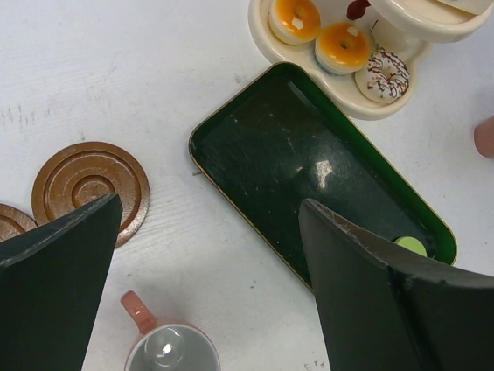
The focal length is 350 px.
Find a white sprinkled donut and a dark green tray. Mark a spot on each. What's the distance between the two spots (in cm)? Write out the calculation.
White sprinkled donut: at (382, 80), depth ≈ 42.3 cm
Dark green tray: at (279, 147), depth ≈ 40.2 cm
Gap across the image ≈ 15.7 cm
Depth gap = 42.3 − 40.2 = 2.1 cm
Total distance = √(gap across the image² + depth gap²) = √(15.7² + 2.1²) = 15.8 cm
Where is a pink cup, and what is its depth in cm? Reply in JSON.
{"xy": [168, 345], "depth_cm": 29.7}
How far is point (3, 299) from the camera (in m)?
0.071
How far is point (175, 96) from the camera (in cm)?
38.7
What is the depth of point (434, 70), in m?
0.500
